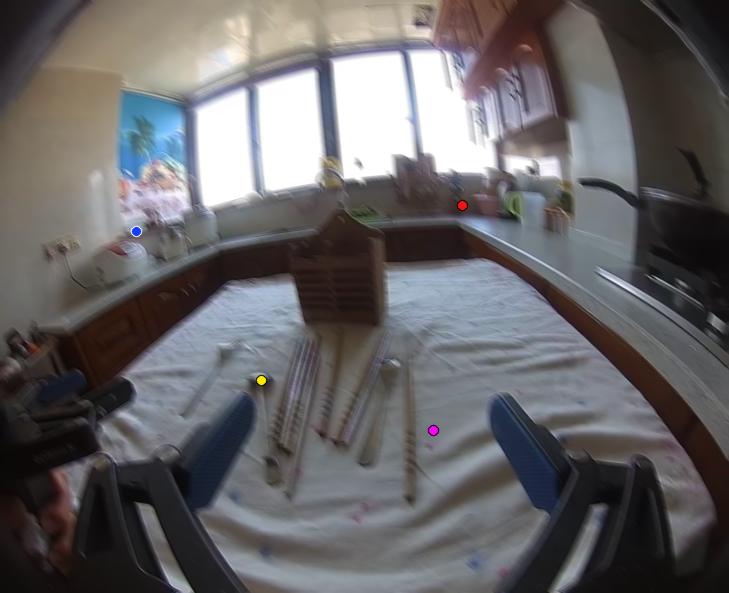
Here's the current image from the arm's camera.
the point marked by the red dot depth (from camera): 66.9 in
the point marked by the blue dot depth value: 52.3 in
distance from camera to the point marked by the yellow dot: 13.1 in
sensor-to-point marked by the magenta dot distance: 9.4 in
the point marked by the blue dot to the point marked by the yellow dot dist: 72.5 in
